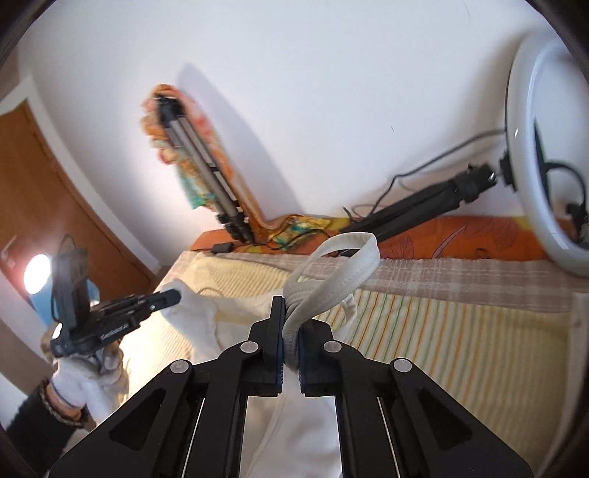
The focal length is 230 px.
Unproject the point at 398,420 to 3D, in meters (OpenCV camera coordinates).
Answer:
(0.031, 0.050, 0.044)

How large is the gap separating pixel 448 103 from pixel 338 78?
4.59 inches

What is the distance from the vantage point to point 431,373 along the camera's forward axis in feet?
0.443

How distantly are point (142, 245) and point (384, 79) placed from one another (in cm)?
181.4

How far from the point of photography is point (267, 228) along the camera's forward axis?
15.47 inches

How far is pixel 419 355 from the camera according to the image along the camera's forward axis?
0.153 m

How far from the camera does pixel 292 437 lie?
13.2cm

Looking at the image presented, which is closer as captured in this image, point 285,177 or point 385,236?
point 385,236

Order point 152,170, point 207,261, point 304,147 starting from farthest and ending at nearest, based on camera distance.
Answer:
point 152,170 → point 207,261 → point 304,147

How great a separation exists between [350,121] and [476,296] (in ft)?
0.744

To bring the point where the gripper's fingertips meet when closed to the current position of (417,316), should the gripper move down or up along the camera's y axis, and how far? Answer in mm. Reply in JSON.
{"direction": "down", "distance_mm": 31}

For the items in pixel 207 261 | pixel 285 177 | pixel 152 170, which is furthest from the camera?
pixel 152 170

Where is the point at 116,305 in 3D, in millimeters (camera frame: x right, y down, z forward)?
(-215, 76, 213)

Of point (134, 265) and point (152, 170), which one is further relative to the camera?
point (134, 265)

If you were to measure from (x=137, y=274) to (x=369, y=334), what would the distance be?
1769mm

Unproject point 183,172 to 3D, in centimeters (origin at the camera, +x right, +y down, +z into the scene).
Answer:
(-17.4, -11.5, 32.7)

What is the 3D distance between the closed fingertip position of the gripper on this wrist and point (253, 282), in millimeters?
216

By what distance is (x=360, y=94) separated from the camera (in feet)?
0.634

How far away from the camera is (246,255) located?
0.401 meters

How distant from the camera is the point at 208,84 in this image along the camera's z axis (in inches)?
9.89

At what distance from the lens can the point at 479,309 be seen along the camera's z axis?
0.144 m

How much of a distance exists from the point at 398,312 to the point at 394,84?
0.225 metres

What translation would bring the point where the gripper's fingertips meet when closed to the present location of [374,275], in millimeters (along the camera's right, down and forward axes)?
(91, -1, 109)

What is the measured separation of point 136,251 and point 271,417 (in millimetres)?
1768

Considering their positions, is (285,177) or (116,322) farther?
(285,177)

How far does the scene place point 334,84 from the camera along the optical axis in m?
0.196

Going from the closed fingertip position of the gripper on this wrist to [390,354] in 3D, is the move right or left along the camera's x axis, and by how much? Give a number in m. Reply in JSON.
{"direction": "right", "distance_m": 0.087}
